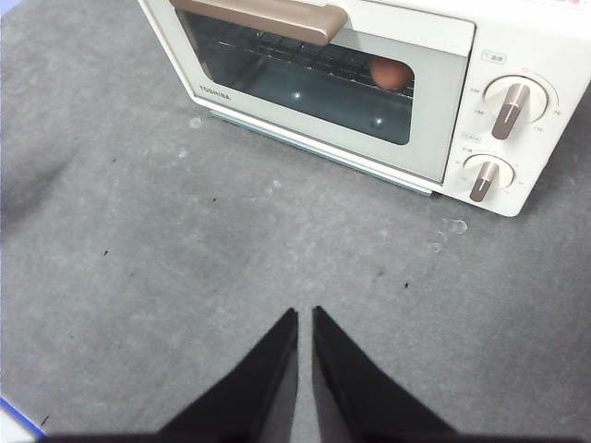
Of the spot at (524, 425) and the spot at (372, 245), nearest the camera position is the spot at (524, 425).
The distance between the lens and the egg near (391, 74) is 311 mm.
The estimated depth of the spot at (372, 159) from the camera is 397 mm.
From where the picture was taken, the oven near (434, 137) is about 323 mm away.
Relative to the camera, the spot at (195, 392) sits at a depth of 350 mm.
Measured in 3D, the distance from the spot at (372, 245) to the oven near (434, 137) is 115 mm.
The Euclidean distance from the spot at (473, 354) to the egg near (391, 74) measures 227 mm.
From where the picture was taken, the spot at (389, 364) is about 336 mm away.
